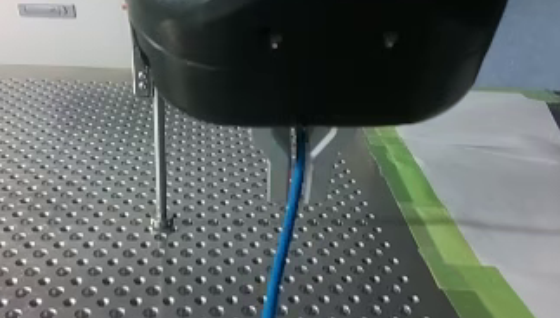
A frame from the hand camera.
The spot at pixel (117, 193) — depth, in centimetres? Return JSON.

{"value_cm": 43.9}

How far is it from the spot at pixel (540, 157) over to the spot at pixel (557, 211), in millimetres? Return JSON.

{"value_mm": 138}

